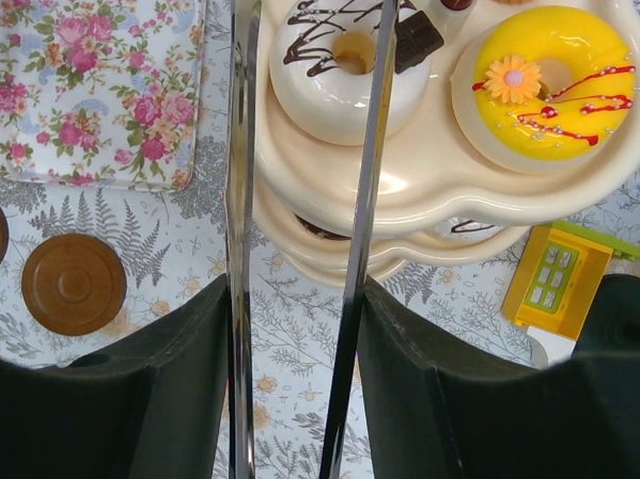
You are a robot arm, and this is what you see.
do i go right to grab the floral tray @ (102, 42)?
=> no
Determine the axial distance between the fingertips and the floral tray @ (102, 42). In centimetres, please.
=> Roughly 34.9 cm ahead of the tips.
Advance the TCP 40 cm along its approach direction: would it remain short of the round brown saucer @ (74, 273)?
=> no
What direction, left or right, puts the gripper in line with the round brown saucer @ (74, 273)?
=> My answer: left.
